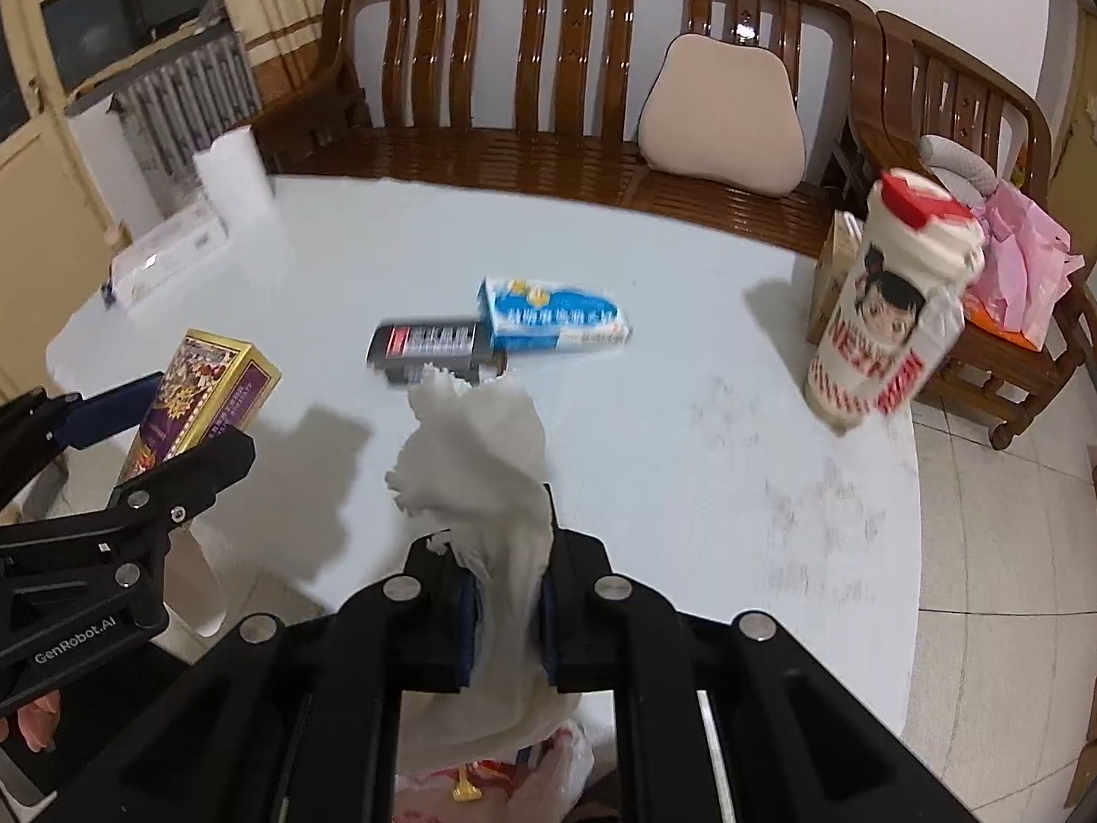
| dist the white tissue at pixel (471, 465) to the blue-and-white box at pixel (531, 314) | 26.4 centimeters |
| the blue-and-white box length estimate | 11.2 centimeters |
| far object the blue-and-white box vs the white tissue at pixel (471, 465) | the blue-and-white box |
